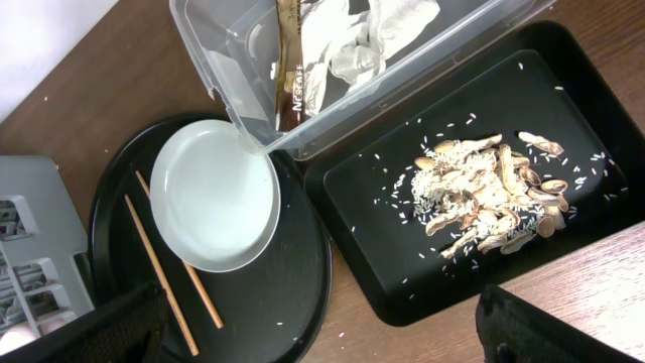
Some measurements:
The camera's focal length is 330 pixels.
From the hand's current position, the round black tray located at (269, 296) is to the left.
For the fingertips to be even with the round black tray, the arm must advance 9.2 inches.
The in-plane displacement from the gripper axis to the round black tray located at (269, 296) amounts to 2.5 inches to the left and 8.8 inches down.
